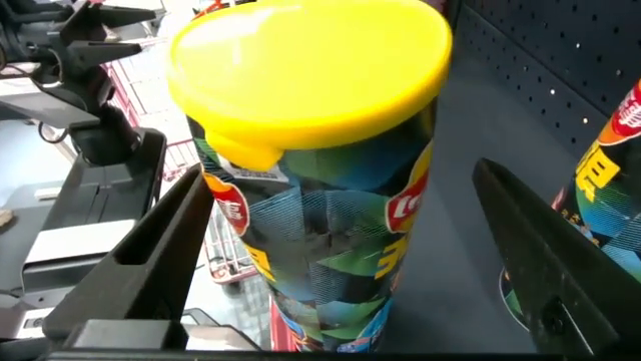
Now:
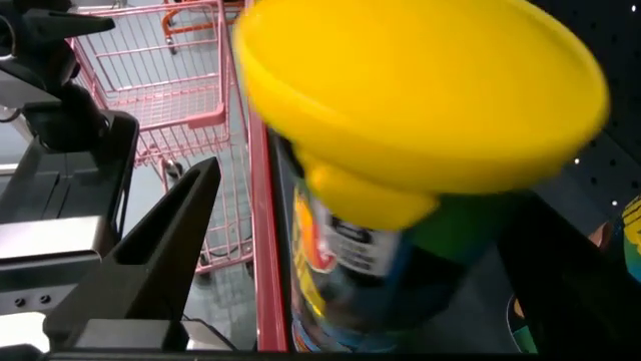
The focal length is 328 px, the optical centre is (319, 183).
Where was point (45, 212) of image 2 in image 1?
[88, 217]
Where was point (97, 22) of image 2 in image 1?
[127, 48]
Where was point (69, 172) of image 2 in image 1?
[107, 183]
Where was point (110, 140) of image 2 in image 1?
[141, 153]
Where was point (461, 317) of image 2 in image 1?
[453, 285]
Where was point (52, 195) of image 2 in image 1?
[94, 203]
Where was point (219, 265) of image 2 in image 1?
[247, 274]
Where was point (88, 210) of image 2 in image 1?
[124, 214]
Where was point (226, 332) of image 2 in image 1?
[257, 338]
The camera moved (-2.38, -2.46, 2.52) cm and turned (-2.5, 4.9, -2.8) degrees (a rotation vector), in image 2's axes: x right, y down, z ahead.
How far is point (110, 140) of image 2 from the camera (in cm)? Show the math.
In image 1: (141, 153)
Lens distortion: small
With the camera's turn undone = (141, 153) rotated by (2.5, -4.9, 2.8) degrees = (104, 127)
Disparity in y = 127 - 140 = -13 px
Pixels from centre = 127 - 183 = -56 px
Depth = (focal length · move down - pixels from centre · move ahead) / disparity = (328 · (-2.46) - (-56) · 2.52) / (-13) = (-806.88 - (-141.12)) / (-13) = -665.76 / (-13) = 51.2 cm
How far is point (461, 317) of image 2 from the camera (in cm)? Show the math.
In image 1: (453, 285)
Lens distortion: small
With the camera's turn undone = (453, 285) rotated by (2.5, -4.9, 2.8) degrees = (415, 272)
Disparity in x = 415 - 461 = -46 px
Pixels from centre = 415 - 319 = 96 px
Depth = (focal length · move right - pixels from centre · move ahead) / disparity = (328 · (-2.38) - 96 · 2.52) / (-46) = (-780.64 - 241.92) / (-46) = -1022.56 / (-46) = 22.2 cm
